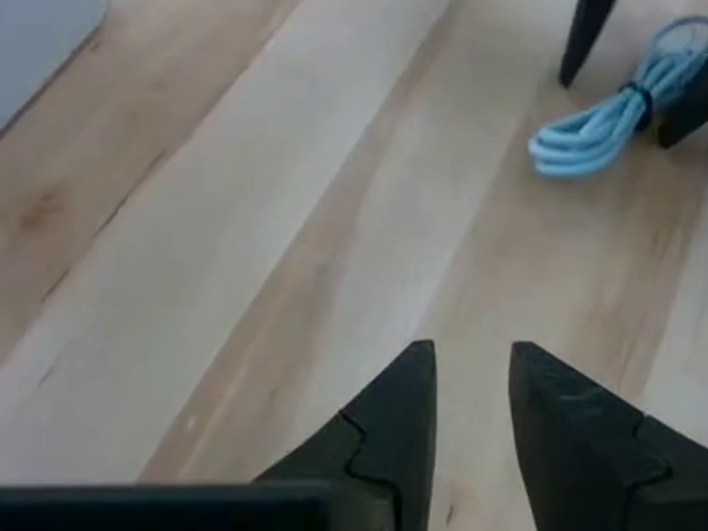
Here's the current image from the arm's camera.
Prompt: Which is nearest the camera out of the surface at column 461, row 262 and the surface at column 544, row 369?
Response: The surface at column 544, row 369

Prompt: How far is the surface at column 461, row 391 from where the picture was taken (cm)?
Response: About 17.3cm

Prompt: For this image, determine the depth of the surface at column 523, row 171. I need it in cm.
Response: About 20.1cm

Prompt: distance camera the surface at column 296, row 325
I need it in cm.
Response: About 17.2cm

Prompt: In the actual world, the surface at column 229, row 350 is how far from the surface at column 296, row 325 (cm)?
Response: About 2.0cm

Prompt: If I'm looking through this camera, how far away is the surface at column 229, row 350 (cm)?
Response: About 16.7cm

Prompt: Need depth of the surface at column 676, row 398 from the camera. I need it in cm.
Response: About 18.3cm

Prompt: I need the actual distance from the surface at column 461, row 262 to the surface at column 544, row 369, not the on-screen one. I need it in cm.
Response: About 10.0cm

